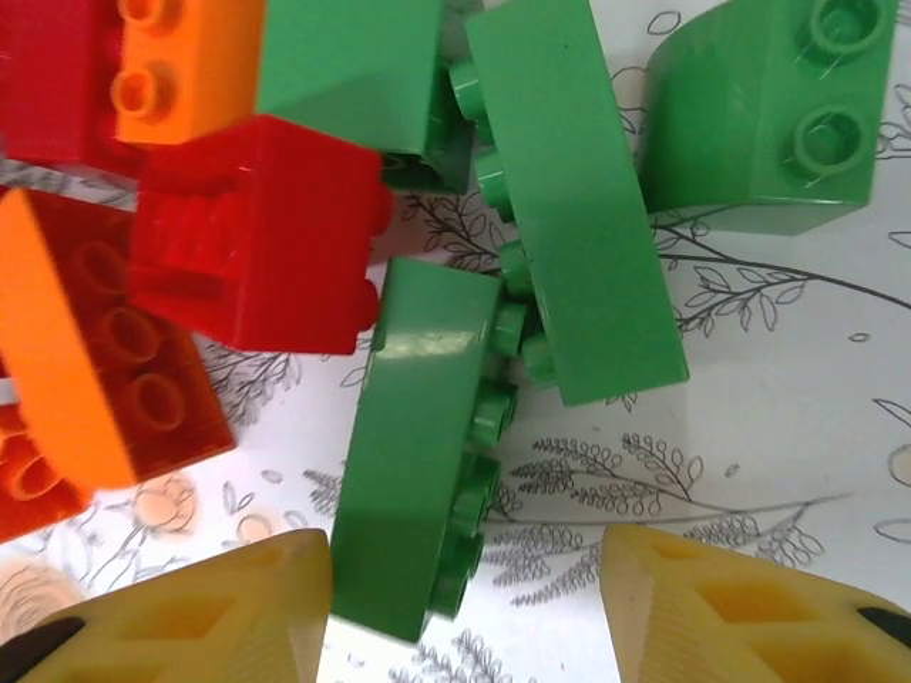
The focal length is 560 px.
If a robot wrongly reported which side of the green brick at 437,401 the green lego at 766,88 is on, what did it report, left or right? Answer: left
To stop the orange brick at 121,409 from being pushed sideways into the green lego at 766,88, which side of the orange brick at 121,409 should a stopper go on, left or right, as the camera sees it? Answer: right
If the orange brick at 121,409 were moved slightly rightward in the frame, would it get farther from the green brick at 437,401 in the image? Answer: no
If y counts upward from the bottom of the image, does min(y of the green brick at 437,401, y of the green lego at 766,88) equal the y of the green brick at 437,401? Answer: yes
